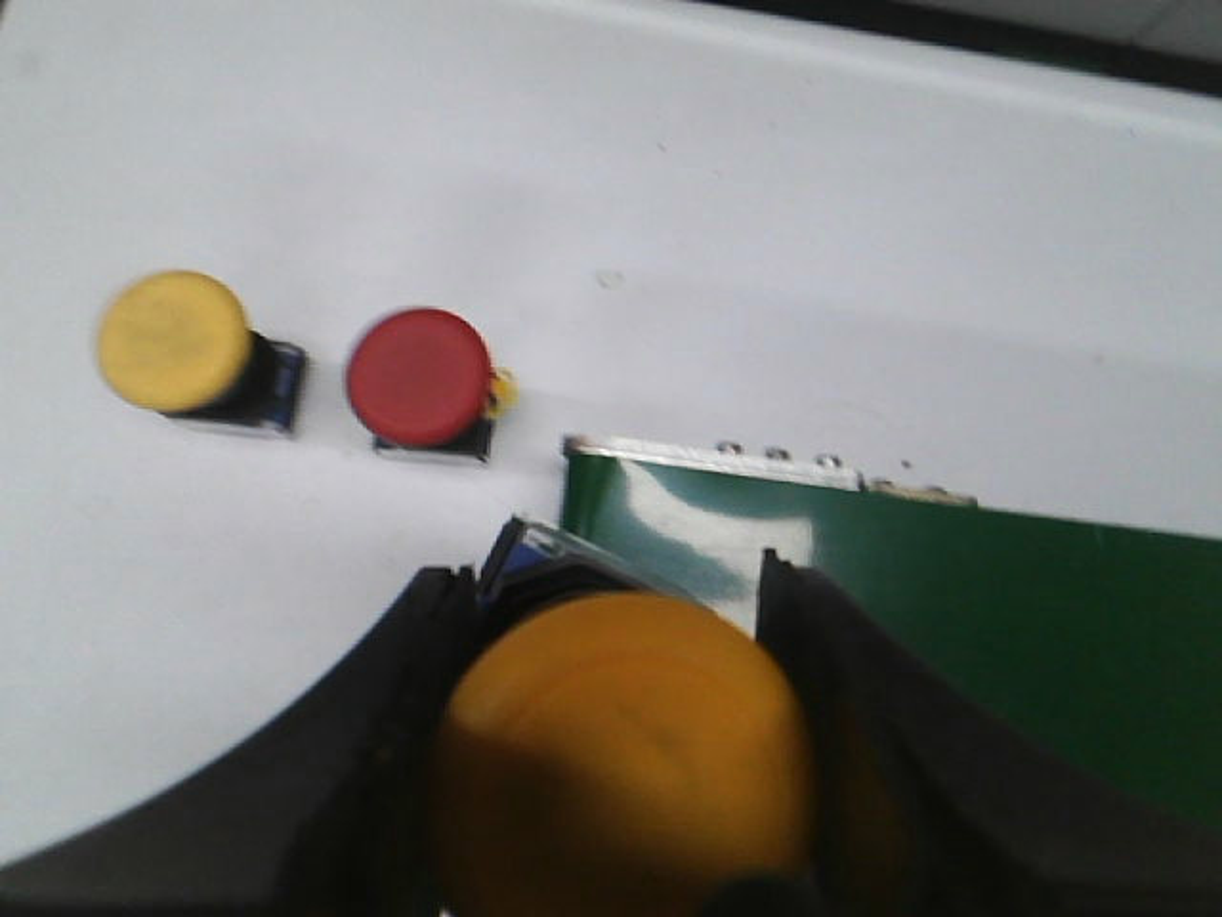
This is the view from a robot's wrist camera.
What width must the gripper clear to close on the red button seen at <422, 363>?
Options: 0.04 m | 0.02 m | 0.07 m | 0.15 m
0.04 m

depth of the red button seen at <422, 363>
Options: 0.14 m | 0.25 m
0.25 m

